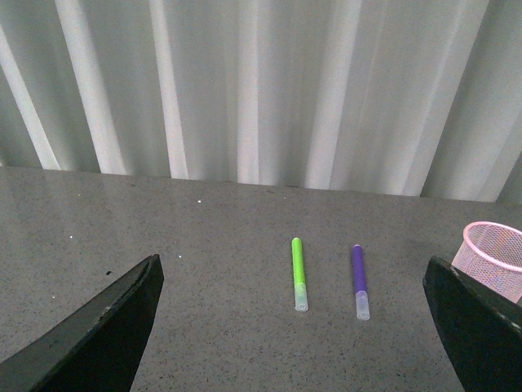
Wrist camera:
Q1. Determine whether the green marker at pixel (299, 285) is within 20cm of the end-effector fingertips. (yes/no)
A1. no

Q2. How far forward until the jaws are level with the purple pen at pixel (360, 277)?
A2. roughly 26.6cm

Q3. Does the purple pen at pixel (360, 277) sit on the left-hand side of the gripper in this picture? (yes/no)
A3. no

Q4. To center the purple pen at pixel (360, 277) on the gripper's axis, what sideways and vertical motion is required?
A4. right: 13.2cm / down: 25.3cm

